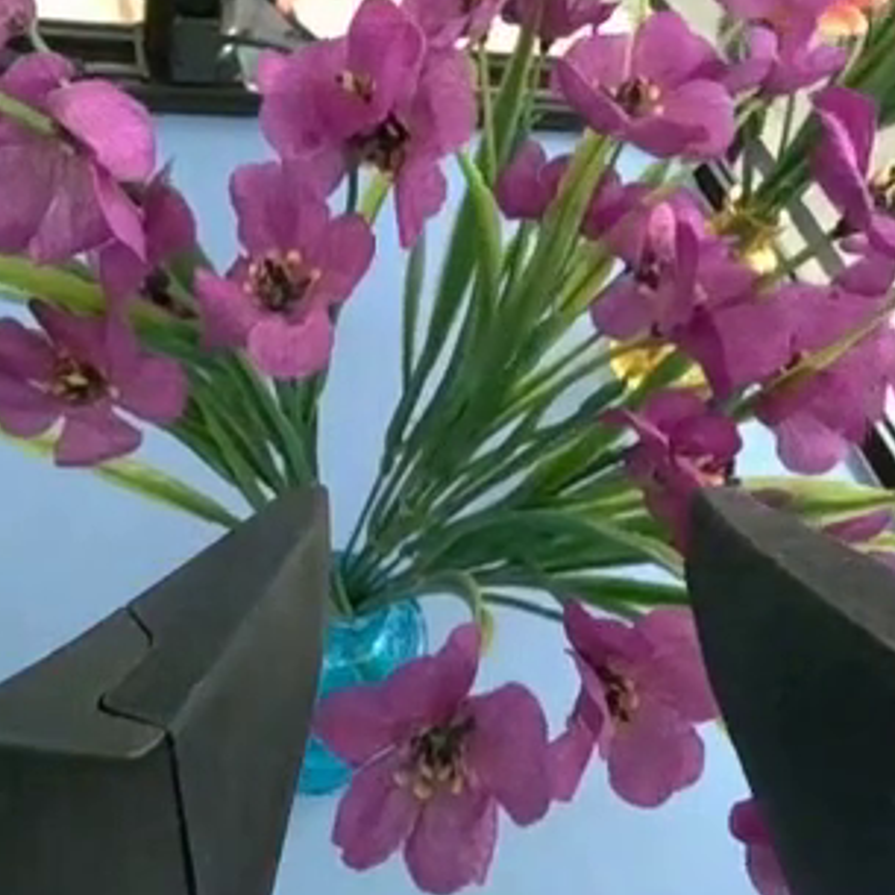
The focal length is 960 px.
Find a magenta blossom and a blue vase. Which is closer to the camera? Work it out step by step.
Magenta blossom: pixel (441, 746), depth: about 13.3 cm
Blue vase: pixel (371, 644), depth: about 31.4 cm
Compare the depths: 13.3 < 31.4
Closer: magenta blossom
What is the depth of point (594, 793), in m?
0.400
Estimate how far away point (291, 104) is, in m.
0.143
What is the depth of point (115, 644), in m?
0.069
